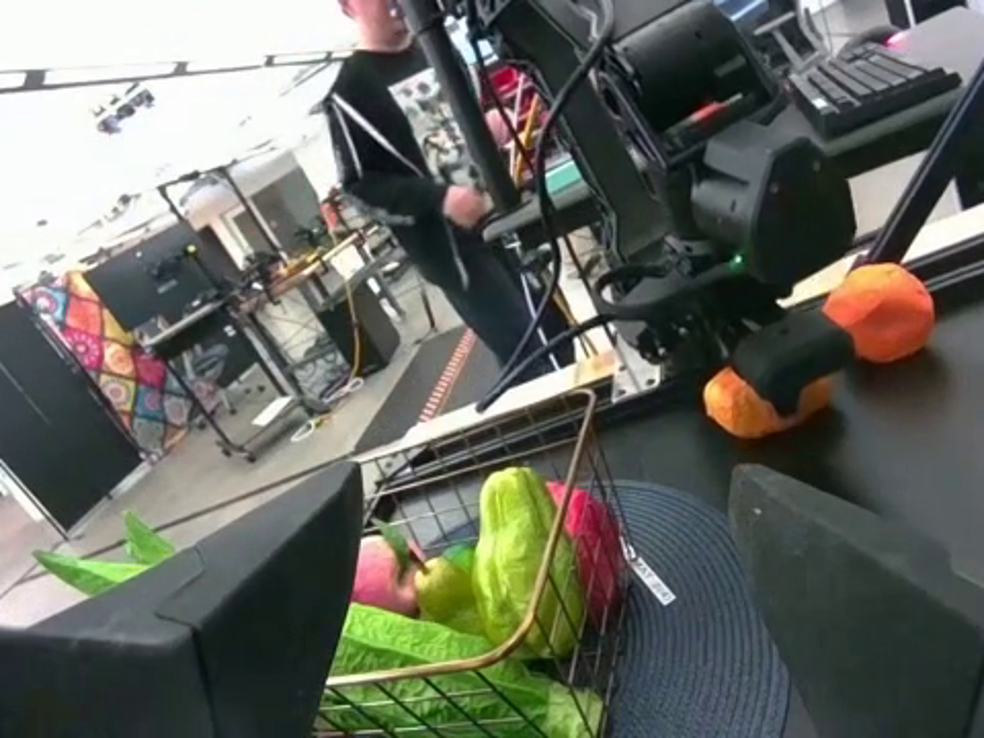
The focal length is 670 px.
Compared with the jaws, is the basket at 449,698 on the left or the right?

left

Determine the vertical component, in the gripper camera image, of the basket at 449,698's offset from the gripper's pointing line.

down by 22 cm

If I'm looking through this camera, how far away is the basket at 449,698?

34 cm

